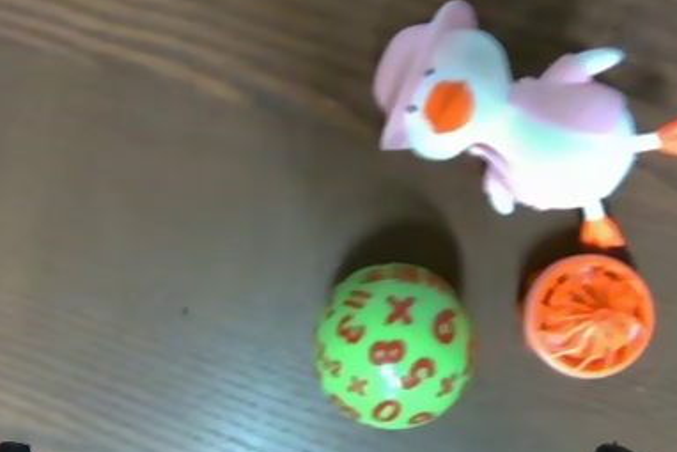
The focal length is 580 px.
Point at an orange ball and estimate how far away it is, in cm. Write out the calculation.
Position in the image: (587, 314)
Opposite edges: (545, 272), (634, 361)
Apparent span = √((634 − 545)² + (361 − 272)²) = 126 px
True span ≈ 5.1 cm
Distance from the camera = focal length × true span ÷ apparent span = 580 × 5.1 ÷ 126 = 23.5 cm
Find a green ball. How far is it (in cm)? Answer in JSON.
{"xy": [394, 342], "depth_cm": 20.6}
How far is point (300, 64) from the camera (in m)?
0.27
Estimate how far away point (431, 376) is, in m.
0.21
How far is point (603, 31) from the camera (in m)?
0.26
